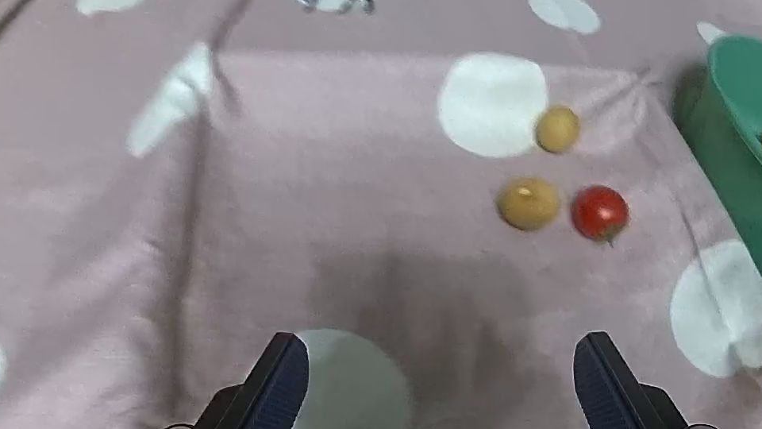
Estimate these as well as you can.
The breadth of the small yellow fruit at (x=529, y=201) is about 0.031 m.
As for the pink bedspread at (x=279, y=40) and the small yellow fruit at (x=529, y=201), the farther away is the pink bedspread.
